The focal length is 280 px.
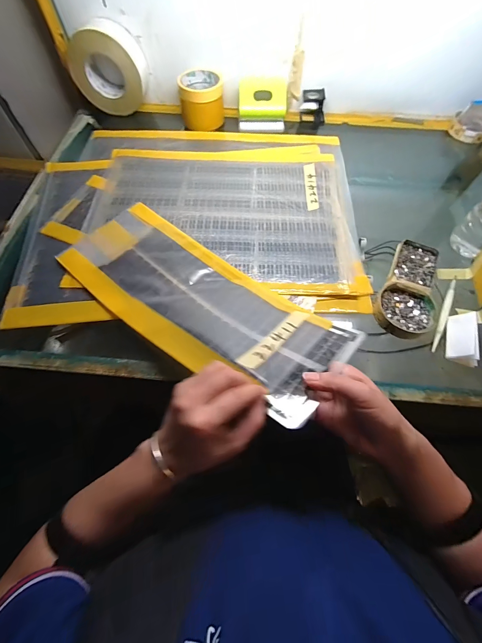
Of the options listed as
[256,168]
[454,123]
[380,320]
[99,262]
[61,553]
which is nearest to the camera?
[61,553]

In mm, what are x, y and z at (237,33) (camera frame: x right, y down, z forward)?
(-10, -688, 678)

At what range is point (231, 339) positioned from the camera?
359 mm

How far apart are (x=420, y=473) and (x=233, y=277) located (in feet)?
1.071

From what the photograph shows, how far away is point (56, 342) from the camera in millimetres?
576

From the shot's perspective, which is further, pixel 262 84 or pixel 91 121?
pixel 91 121

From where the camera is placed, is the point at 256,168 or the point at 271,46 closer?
the point at 256,168

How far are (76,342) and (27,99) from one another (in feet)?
2.209

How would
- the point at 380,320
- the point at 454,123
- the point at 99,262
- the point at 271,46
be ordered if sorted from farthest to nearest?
1. the point at 271,46
2. the point at 454,123
3. the point at 99,262
4. the point at 380,320

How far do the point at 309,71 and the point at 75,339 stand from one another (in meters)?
0.880

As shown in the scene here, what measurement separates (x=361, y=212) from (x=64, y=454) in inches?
39.47

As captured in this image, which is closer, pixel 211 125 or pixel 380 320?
pixel 380 320

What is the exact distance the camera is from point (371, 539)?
263 millimetres

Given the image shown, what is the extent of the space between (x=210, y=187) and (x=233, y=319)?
0.965 ft

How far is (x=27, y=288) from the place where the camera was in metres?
0.435

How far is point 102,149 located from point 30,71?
0.346 meters

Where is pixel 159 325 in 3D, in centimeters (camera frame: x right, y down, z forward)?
(-10.6, 0.6, 36.9)

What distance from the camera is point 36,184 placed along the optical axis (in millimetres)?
544

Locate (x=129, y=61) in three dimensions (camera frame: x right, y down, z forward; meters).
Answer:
(-0.221, -0.513, 0.561)

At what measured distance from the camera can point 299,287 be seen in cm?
42.9

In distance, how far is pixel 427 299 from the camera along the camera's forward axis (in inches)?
16.31

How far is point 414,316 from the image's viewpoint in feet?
1.345

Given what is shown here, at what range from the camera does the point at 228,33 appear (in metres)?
0.672
